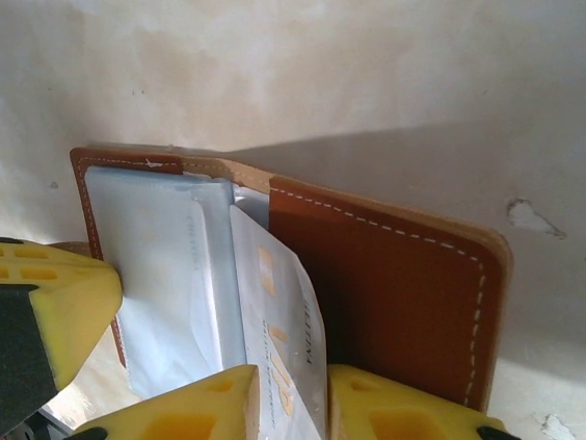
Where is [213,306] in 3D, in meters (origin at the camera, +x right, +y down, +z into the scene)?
(-0.023, 0.025, 0.120)

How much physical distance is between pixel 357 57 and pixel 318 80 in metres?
0.011

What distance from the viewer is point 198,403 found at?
0.071 m

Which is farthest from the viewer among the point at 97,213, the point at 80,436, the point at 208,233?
the point at 97,213

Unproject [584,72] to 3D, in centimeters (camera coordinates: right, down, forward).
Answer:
(5.2, -2.7, 7.4)

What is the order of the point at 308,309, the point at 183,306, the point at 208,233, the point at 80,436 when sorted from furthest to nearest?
the point at 183,306 → the point at 208,233 → the point at 308,309 → the point at 80,436

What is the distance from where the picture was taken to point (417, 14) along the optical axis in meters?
0.084

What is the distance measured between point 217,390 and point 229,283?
4.3 cm

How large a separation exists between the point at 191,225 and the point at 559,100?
0.091 m

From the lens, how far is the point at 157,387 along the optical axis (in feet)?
0.539

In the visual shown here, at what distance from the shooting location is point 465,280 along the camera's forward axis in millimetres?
71

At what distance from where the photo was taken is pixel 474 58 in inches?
3.22

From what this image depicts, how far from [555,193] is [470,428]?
4.9 cm

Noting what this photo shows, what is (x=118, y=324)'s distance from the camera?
171mm

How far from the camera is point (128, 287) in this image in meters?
0.155

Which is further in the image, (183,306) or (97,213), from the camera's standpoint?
(97,213)

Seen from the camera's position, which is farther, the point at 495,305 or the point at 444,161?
the point at 444,161

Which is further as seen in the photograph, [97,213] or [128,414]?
[97,213]

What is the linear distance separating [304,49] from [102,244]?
11.0 cm

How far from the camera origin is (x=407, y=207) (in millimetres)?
98

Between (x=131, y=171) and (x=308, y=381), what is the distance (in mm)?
92

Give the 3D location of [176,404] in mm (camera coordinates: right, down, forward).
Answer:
(-21, 32, 71)

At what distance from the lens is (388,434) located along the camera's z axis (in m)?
0.071
